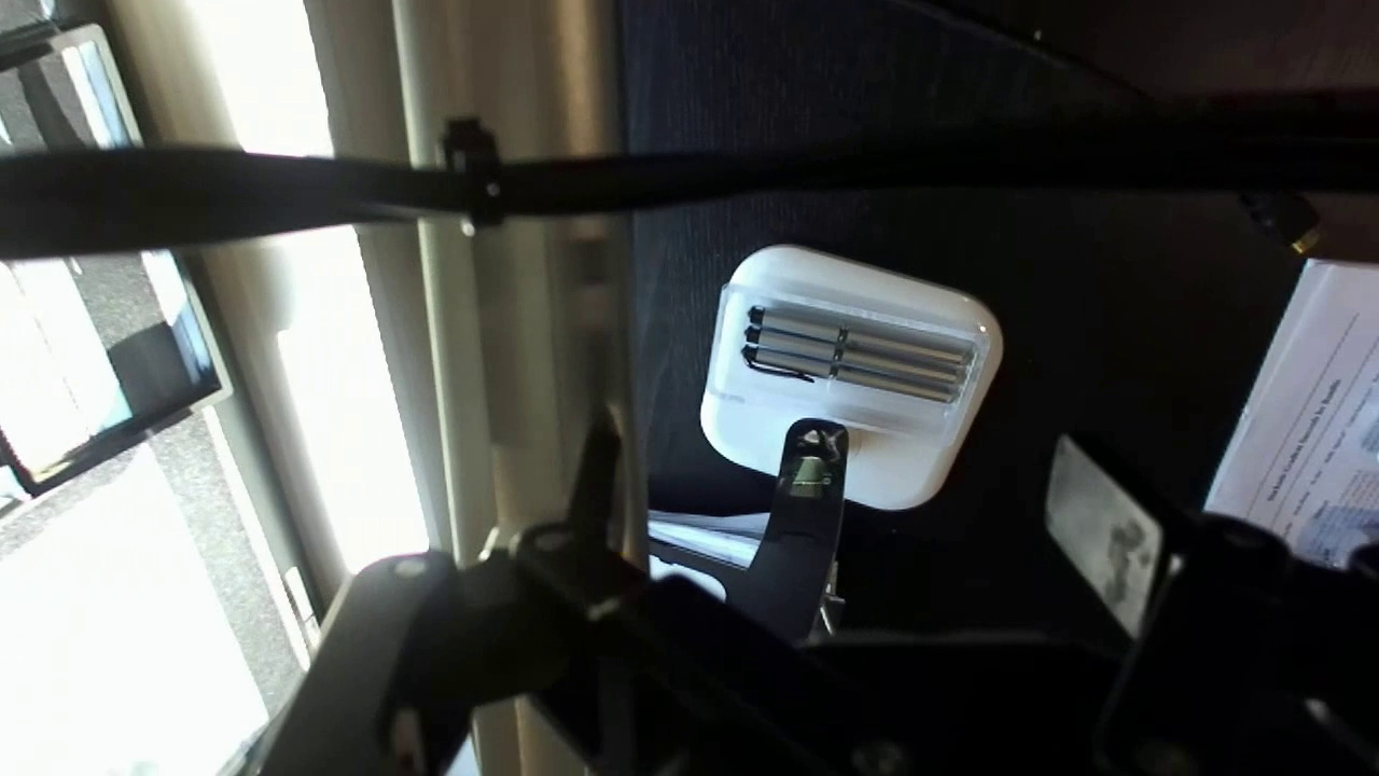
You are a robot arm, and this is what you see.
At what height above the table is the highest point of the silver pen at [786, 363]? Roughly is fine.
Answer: approx. 28 mm
